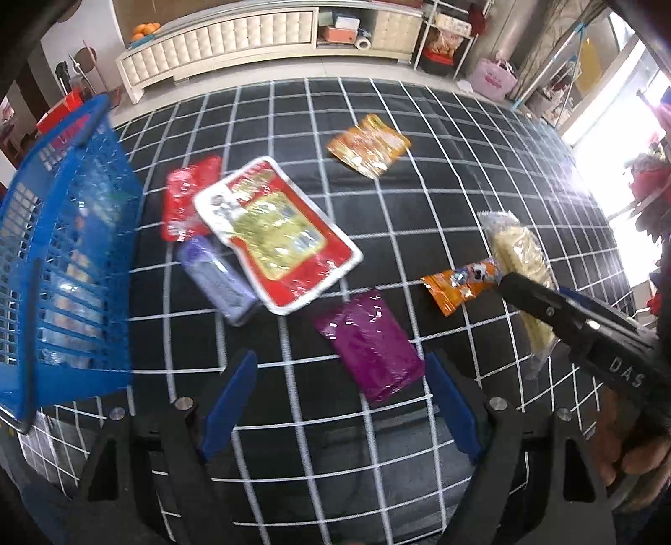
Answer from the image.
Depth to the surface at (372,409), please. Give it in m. roughly 0.176 m
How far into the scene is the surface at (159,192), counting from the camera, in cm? roughly 21.7 cm
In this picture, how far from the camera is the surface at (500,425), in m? roughly 0.059 m
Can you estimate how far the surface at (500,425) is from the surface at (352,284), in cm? roughly 15.8 cm
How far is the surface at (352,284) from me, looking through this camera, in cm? roughly 20.6 cm
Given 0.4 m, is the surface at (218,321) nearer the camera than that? yes
